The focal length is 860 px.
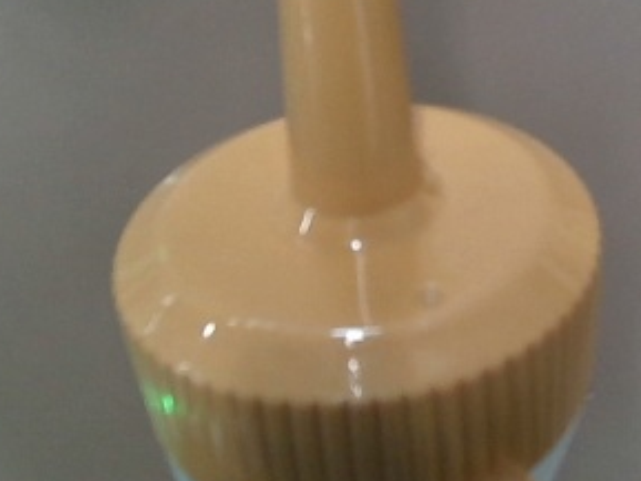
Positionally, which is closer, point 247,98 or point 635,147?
point 635,147

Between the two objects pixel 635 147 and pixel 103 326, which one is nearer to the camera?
pixel 635 147

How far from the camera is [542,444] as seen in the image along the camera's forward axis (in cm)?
8.5

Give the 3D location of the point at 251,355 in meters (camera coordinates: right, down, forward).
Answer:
(-0.006, 0.010, 0.076)

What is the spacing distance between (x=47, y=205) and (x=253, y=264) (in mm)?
321

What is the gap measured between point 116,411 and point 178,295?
0.332 metres

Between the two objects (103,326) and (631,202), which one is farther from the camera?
(103,326)

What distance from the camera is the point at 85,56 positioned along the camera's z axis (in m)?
0.363

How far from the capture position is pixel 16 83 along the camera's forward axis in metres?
0.379

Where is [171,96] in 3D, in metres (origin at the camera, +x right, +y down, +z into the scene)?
(-0.058, -0.058, 0.353)

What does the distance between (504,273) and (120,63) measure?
0.996 ft

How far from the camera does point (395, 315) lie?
0.253 feet

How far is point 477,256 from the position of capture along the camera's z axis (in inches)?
3.24

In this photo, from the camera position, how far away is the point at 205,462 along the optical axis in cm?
8.4

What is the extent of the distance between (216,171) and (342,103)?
1.9cm

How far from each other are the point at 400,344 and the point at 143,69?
0.300 metres

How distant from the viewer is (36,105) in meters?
0.377

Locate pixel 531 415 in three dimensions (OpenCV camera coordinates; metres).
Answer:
(0.020, 0.017, 0.081)

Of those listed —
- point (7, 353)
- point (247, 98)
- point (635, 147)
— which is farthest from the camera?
point (7, 353)

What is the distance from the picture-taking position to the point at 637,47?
0.924ft

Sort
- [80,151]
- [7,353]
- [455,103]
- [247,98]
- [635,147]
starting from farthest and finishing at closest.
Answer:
[7,353]
[80,151]
[247,98]
[455,103]
[635,147]

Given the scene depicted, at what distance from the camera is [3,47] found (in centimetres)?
37.7

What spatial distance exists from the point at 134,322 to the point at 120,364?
31.9cm
